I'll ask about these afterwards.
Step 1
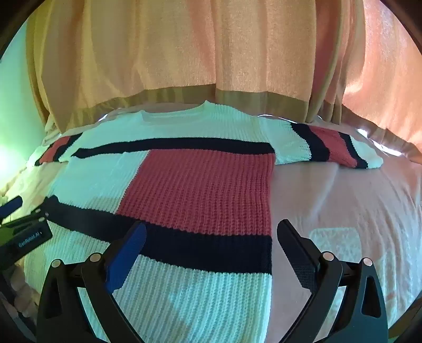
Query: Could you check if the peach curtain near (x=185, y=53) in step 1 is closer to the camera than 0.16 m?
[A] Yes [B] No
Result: [B]
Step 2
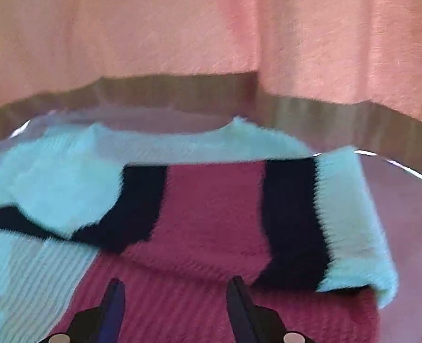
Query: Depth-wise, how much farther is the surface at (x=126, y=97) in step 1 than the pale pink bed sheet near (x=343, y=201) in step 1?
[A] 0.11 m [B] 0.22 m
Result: [B]
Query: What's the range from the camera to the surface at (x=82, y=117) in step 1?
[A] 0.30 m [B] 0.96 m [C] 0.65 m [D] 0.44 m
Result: [D]
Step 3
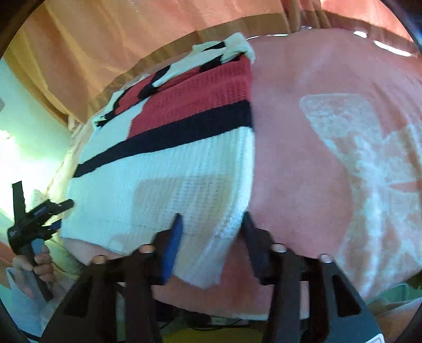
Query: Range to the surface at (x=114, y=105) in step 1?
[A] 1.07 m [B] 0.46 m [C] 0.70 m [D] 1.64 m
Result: [B]
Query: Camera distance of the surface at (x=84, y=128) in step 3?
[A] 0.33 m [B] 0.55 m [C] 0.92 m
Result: [B]
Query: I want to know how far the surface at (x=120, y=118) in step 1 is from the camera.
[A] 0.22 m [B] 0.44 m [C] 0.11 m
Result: [B]
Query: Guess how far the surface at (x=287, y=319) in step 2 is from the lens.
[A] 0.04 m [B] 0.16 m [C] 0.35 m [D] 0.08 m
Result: [B]
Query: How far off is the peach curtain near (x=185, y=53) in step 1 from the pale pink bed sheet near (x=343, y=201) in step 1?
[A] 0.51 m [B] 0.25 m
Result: [A]
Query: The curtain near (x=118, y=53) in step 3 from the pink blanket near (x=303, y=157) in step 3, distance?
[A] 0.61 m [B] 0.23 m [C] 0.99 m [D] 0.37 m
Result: [A]
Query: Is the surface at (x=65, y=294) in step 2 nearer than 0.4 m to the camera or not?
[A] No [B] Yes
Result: [B]
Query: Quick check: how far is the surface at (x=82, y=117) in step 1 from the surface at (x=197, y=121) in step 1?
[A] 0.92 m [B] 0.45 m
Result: [B]
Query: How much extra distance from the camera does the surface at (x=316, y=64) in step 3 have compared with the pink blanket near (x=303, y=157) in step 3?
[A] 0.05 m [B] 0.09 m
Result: [A]
